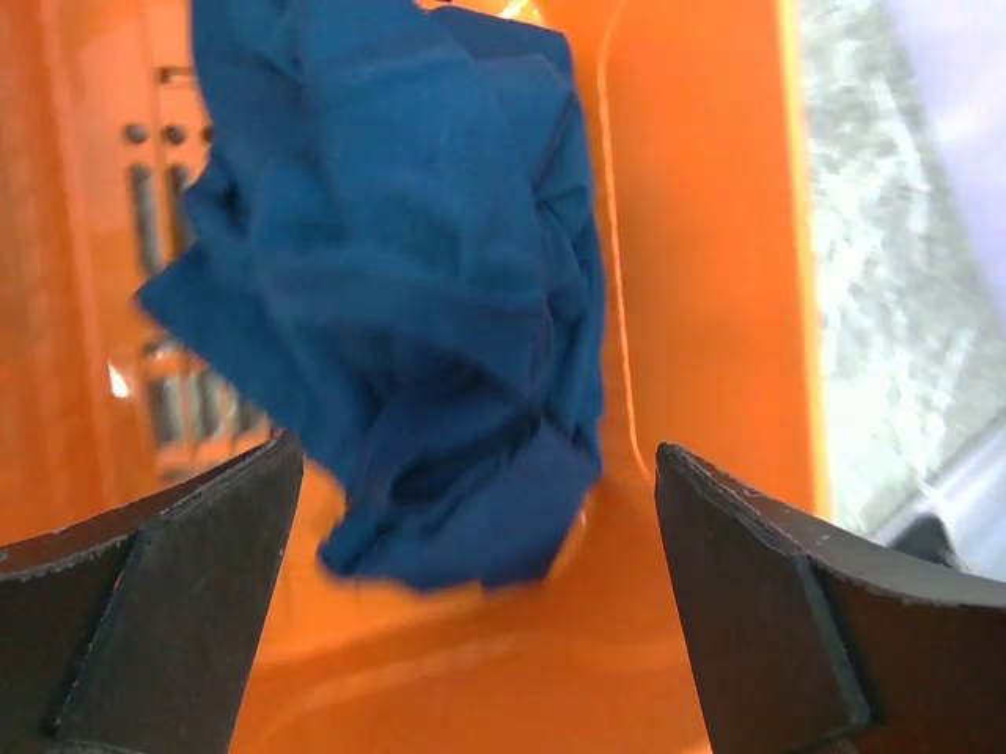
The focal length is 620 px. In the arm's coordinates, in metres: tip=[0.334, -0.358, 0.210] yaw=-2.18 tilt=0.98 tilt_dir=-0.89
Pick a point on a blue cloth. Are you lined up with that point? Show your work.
Blue cloth: pixel (389, 278)
Where the gripper would land, going straight down: (382, 434)
Error right in the image ≈ -0.007 m
Error up in the image ≈ 0.057 m
Image right, in the arm's axes = (cos(yaw), sin(yaw)) = (cos(-2.18), sin(-2.18)) = (-0.572, -0.820)
Image up, in the arm's axes = (-sin(yaw), cos(yaw)) = (0.820, -0.572)
Move = error right * image right + error up * image up = -0.007 * (-0.572, -0.820) + 0.057 * (0.820, -0.572) = (0.051, -0.027) m
New position = tip + move = (0.334, -0.358) + (0.051, -0.027) = (0.385, -0.385) m
Distance to move = sqrt(0.051^2 + (-0.027)^2) = 0.058 m
Lined up (within 0.02 m)? 0.058 >= 0.02, so no
